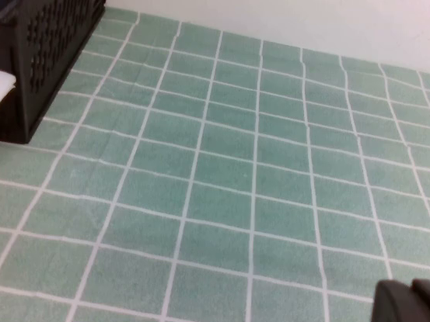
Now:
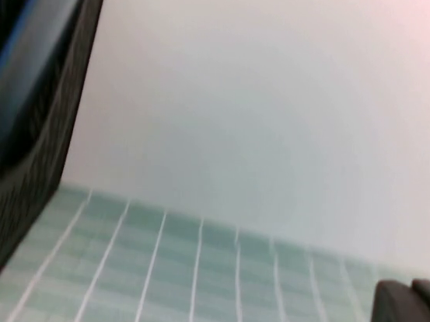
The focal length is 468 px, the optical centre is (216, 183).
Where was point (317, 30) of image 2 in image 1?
out of view
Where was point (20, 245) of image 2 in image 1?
[73, 67]
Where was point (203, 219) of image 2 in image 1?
[262, 40]
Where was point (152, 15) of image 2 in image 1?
out of view
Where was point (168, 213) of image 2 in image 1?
[224, 31]
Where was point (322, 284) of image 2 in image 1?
[395, 104]
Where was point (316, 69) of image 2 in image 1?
out of view
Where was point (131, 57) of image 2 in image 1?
out of view
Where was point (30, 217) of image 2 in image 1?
[79, 37]
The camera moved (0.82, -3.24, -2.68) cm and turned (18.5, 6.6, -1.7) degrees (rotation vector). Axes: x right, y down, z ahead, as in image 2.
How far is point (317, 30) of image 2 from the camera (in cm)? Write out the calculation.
Same point in image 1: out of view, so can't triangulate
Estimated depth ≈ 52.2 cm
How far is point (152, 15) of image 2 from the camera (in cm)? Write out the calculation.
Same point in image 1: out of view, so can't triangulate
Estimated depth ≈ 52.0 cm
